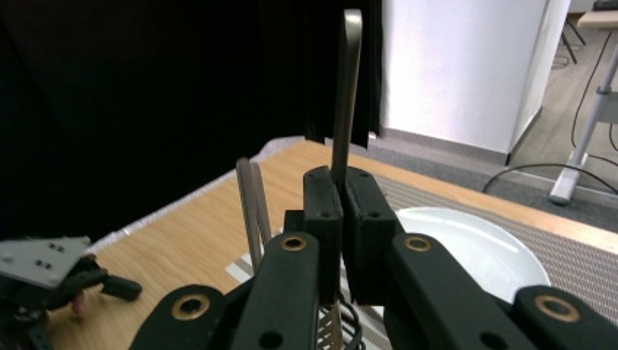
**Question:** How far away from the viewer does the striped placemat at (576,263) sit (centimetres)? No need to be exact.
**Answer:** 35

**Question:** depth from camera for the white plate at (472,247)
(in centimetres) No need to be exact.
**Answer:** 38

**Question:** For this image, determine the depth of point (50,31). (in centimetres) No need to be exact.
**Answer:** 91

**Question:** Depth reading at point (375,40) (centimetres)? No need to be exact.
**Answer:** 160

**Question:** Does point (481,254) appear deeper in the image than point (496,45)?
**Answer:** No

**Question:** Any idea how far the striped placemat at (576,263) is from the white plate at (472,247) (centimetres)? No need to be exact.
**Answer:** 11

